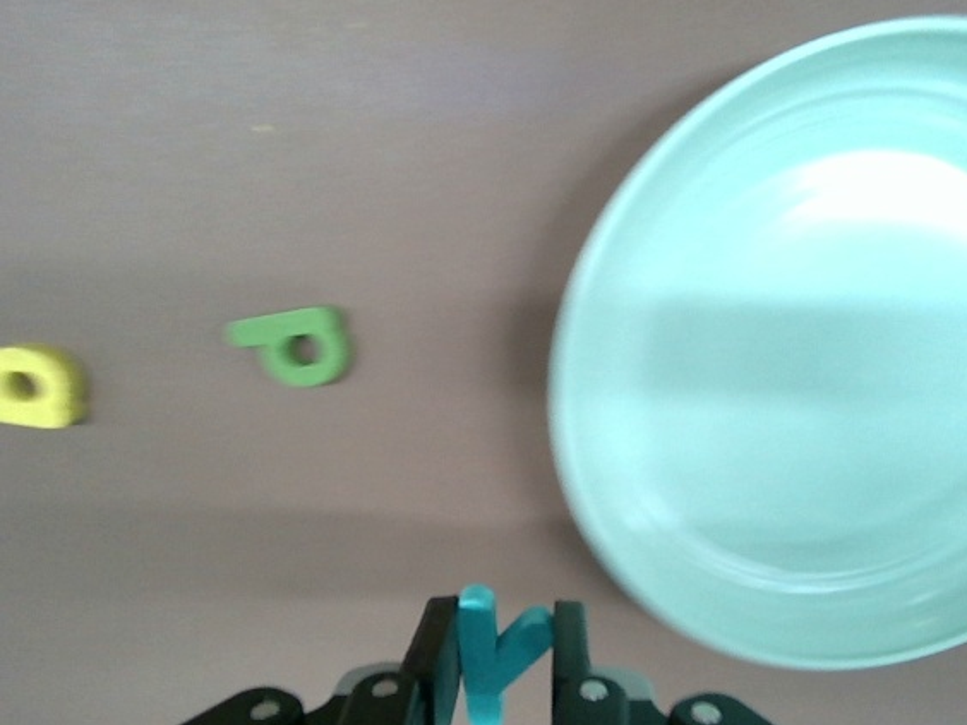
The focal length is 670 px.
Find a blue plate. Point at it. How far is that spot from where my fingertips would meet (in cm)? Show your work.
Where the fingertips would meet: at (509, 641), depth: about 16.4 cm
Blue plate: at (825, 372), depth: about 21.7 cm
Ahead = object depth - fingertip depth = 21.7 - 16.4 = 5.3 cm
Right of the fingertips: about 10.0 cm
Down from the fingertips: about -6.9 cm
Total distance = sqrt(ahead^2 + right^2 + down^2) = sqrt(5.3^2 + 10.0^2 + (-6.9)^2) = 13.3 cm
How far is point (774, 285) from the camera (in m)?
0.208
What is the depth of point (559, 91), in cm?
19.4
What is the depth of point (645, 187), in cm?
18.0
